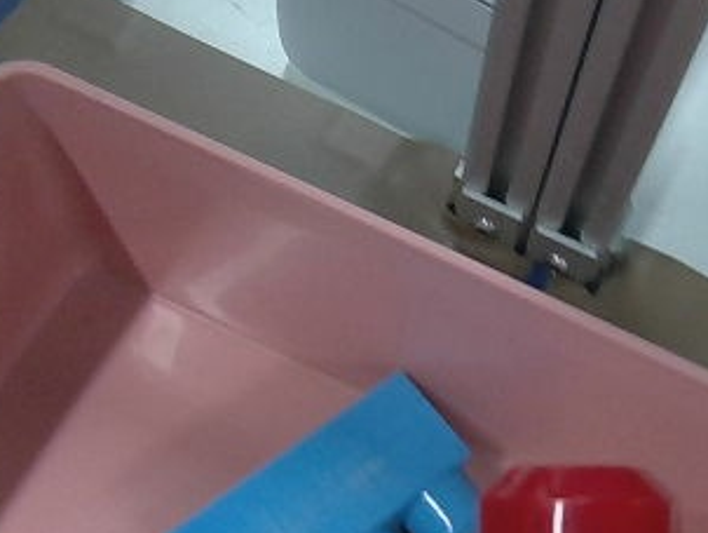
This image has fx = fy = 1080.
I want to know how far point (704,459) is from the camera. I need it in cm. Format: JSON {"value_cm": 31.7}
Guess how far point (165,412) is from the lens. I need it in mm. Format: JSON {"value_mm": 387}
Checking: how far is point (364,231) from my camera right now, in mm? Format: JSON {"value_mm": 313}
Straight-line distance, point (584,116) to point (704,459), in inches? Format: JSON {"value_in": 4.5}
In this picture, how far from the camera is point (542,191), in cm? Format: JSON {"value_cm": 38.7}
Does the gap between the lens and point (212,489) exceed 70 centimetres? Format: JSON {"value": false}
